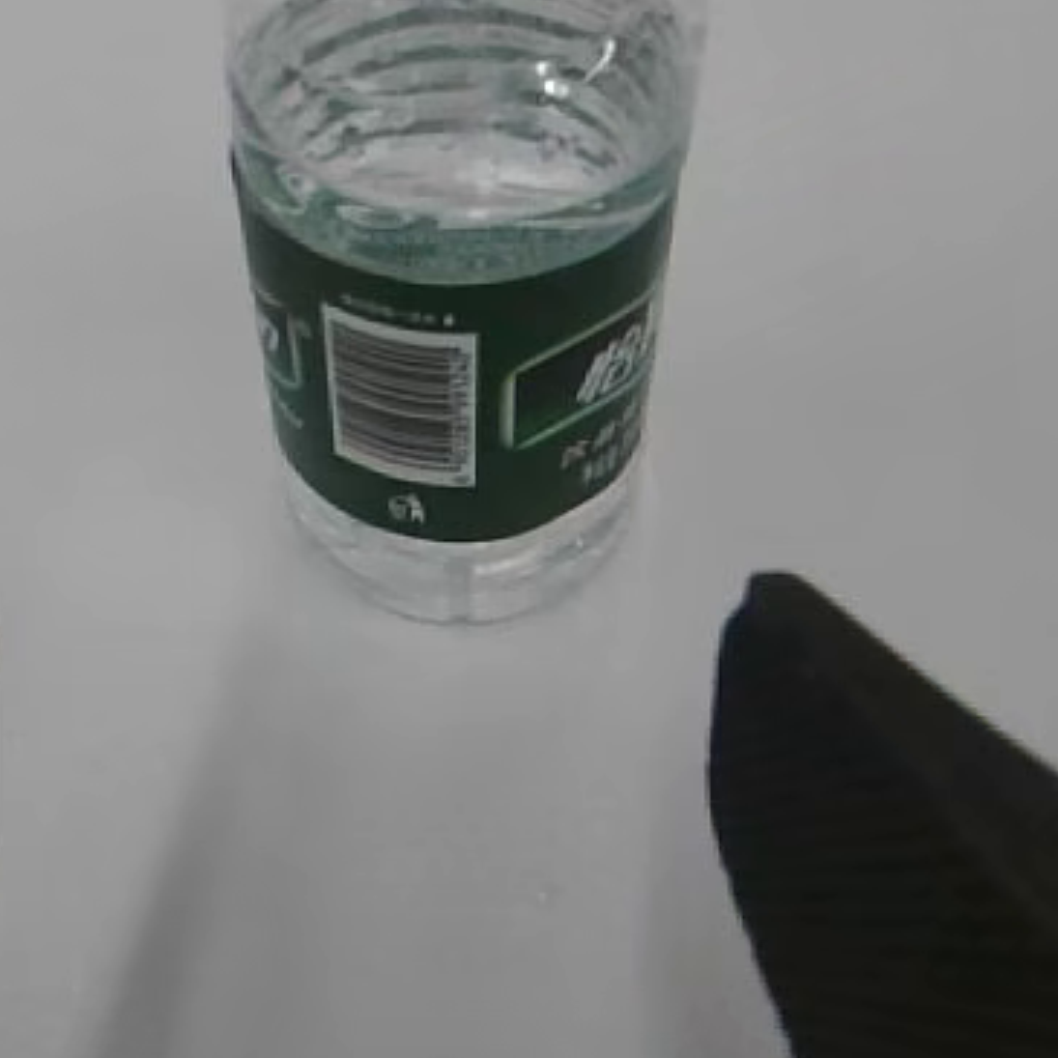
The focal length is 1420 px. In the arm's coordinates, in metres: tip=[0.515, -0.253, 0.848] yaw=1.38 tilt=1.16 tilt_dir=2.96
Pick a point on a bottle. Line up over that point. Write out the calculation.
Bottle: at (471, 360)
Going straight down, the gripper lands at: (354, 988)
Error right in the image ≈ 0.017 m
Error up in the image ≈ 0.056 m
Image right, in the arm's axes = (cos(yaw), sin(yaw)) = (cos(1.38), sin(1.38)) = (0.190, 0.982)
Image up, in the arm's axes = (-sin(yaw), cos(yaw)) = (-0.982, 0.190)
Move = error right × image right + error up × image up = 0.017 × (0.190, 0.982) + 0.056 × (-0.982, 0.190) = (-0.052, 0.027) m
New position = tip + move = (0.515, -0.253) + (-0.052, 0.027) = (0.463, -0.226) m
Length of the move = √((-0.052)² + 0.027²) = 0.059 m
Lined up before moving (within 0.02 m)? 0.059 ≥ 0.02, so no
